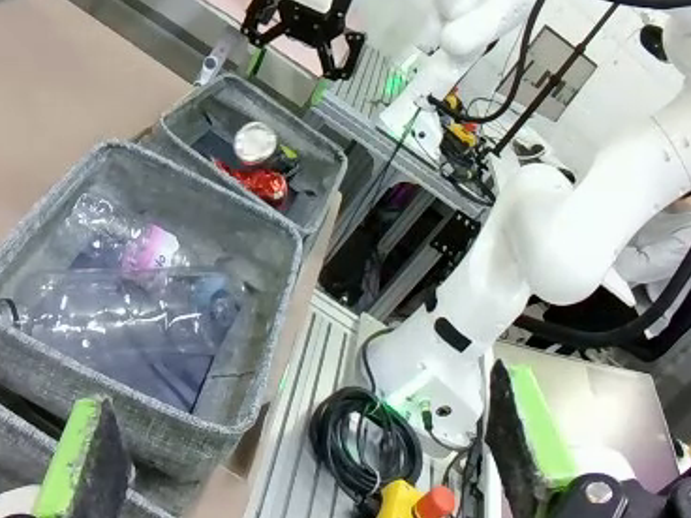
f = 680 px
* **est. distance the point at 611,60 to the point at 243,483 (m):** 3.055
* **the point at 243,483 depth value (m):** 0.559
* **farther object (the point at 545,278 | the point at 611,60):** point at 611,60
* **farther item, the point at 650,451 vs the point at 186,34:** point at 186,34
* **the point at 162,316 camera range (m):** 0.630
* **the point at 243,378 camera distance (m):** 0.560
